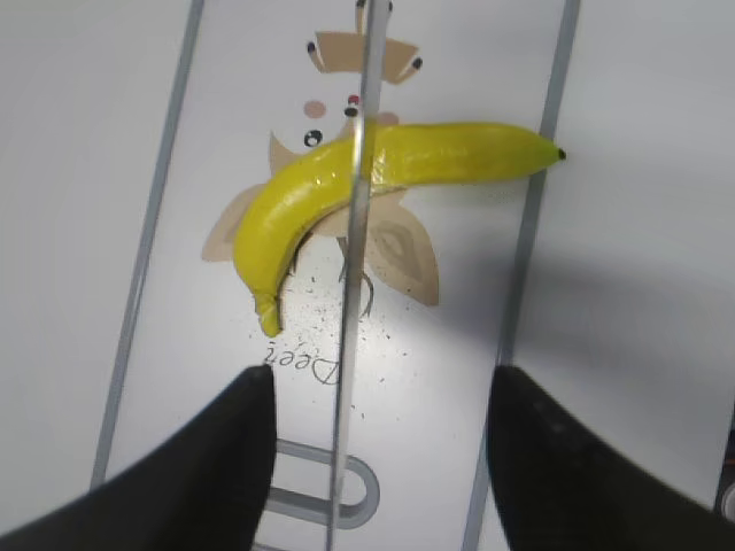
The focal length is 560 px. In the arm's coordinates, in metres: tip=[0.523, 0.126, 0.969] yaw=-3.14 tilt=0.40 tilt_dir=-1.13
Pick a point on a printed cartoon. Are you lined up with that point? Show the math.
Printed cartoon: pixel (399, 251)
Where the gripper would land: (437, 319)
Error right in the image ≈ -0.022 m
Error up in the image ≈ 0.037 m
Image right, in the arm's axes = (cos(yaw), sin(yaw)) = (cos(-3.14), sin(-3.14)) = (-1.000, -0.002)
Image up, in the arm's axes = (-sin(yaw), cos(yaw)) = (0.002, -1.000)
Move = error right × image right + error up × image up = -0.022 × (-1.000, -0.002) + 0.037 × (0.002, -1.000) = (0.022, -0.037) m
Goal = tip + move = (0.523, 0.126) + (0.022, -0.037) = (0.545, 0.089) m
Distance to move = √(0.022² + (-0.037)²) = 0.043 m
Lined up (within 0.02 m)? 0.043 ≥ 0.02, so no
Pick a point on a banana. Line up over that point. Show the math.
Banana: pixel (453, 152)
Where the gripper would land: (437, 319)
Error right in the image ≈ 0.008 m
Error up in the image ≈ 0.087 m
Image right, in the arm's axes = (cos(yaw), sin(yaw)) = (cos(-3.14), sin(-3.14)) = (-1.000, -0.002)
Image up, in the arm's axes = (-sin(yaw), cos(yaw)) = (0.002, -1.000)
Move = error right × image right + error up × image up = 0.008 × (-1.000, -0.002) + 0.087 × (0.002, -1.000) = (-0.008, -0.087) m
Goal = tip + move = (0.523, 0.126) + (-0.008, -0.087) = (0.515, 0.039) m
Distance to move = √((-0.008)² + (-0.087)²) = 0.087 m
Lined up already (within 0.02 m)? 0.087 ≥ 0.02, so no
